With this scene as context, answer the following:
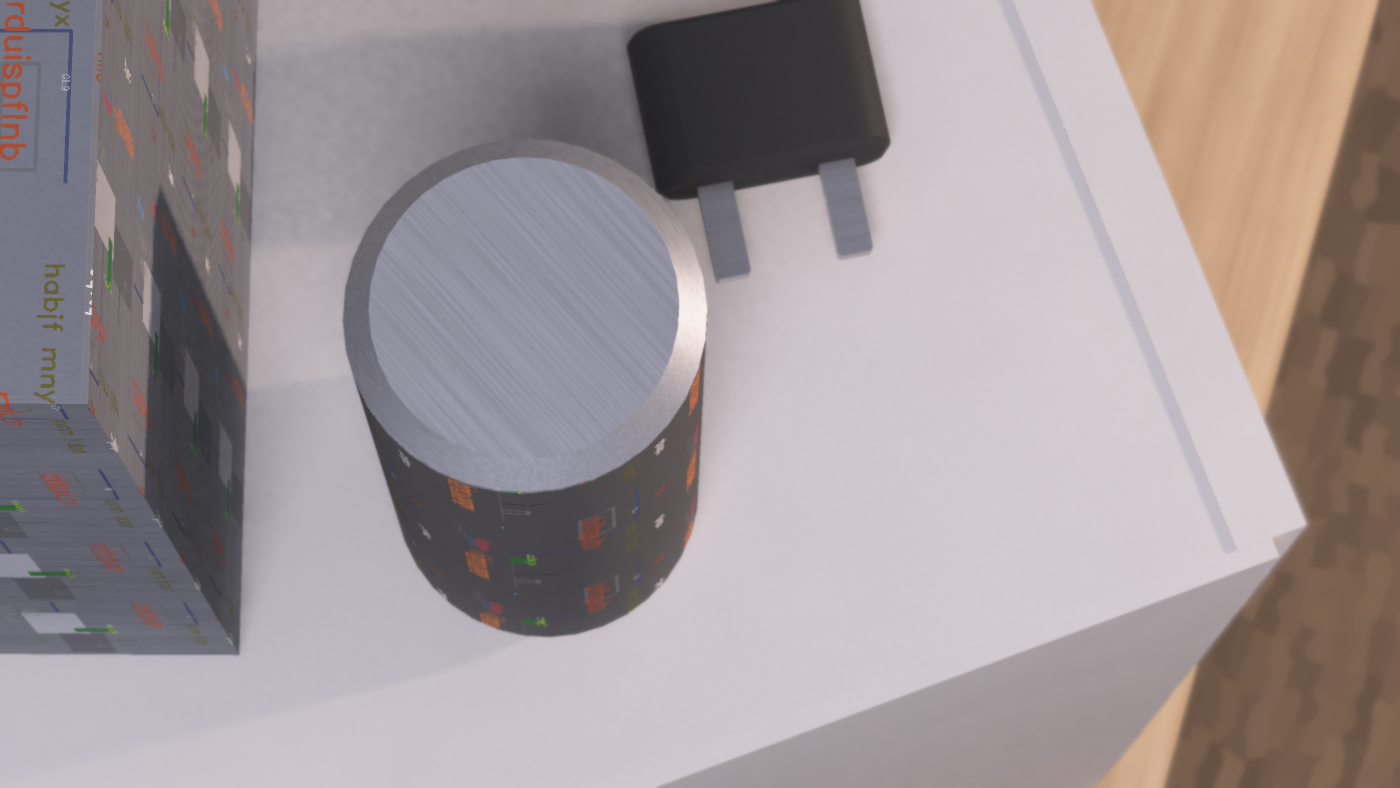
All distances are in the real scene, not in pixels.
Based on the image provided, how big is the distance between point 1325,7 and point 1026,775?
0.809 feet

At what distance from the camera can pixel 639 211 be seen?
60.1 centimetres

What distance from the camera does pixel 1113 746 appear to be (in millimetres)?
944

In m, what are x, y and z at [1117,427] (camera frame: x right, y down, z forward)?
(0.074, 0.006, 0.732)

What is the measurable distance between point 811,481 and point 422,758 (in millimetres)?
84

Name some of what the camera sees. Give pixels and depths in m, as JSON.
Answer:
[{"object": "plug", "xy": [761, 114], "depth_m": 0.727}]

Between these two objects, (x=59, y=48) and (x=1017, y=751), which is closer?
(x=59, y=48)

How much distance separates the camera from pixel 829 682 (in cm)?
72.1

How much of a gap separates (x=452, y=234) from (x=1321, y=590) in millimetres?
1348

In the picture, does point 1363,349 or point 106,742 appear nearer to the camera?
point 106,742

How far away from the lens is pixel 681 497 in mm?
667

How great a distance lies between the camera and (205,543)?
66.5 centimetres

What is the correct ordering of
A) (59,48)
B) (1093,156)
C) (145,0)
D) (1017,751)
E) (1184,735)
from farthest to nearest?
1. (1184,735)
2. (1017,751)
3. (1093,156)
4. (145,0)
5. (59,48)

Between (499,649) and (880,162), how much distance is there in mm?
111

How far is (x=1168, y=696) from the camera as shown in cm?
88.3

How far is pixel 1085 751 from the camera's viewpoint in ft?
3.056

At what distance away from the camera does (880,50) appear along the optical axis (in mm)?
747

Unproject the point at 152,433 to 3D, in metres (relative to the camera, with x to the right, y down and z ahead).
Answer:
(-0.079, 0.006, 0.595)
